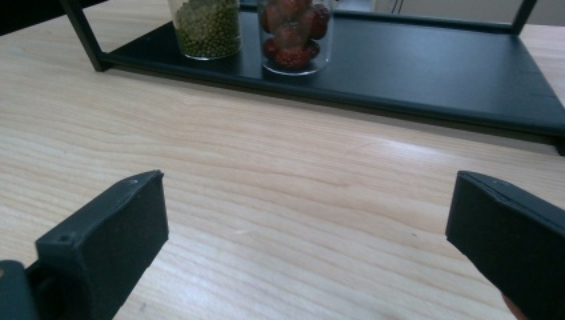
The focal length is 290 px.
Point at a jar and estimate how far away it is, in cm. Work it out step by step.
Location: (204, 18)
Endpoints: (175, 30), (239, 30)
Size in the image = 239 - 175 = 64 px
Physical size ≈ 5.9 cm
Distance from the camera = focal length · physical size / size in the image = 290 · 5.9 / 64 = 26.7 cm
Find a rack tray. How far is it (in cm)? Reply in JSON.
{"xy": [452, 71], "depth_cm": 24.7}
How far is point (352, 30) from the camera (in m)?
0.324
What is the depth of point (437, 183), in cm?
16.5
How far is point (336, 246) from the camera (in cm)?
13.7
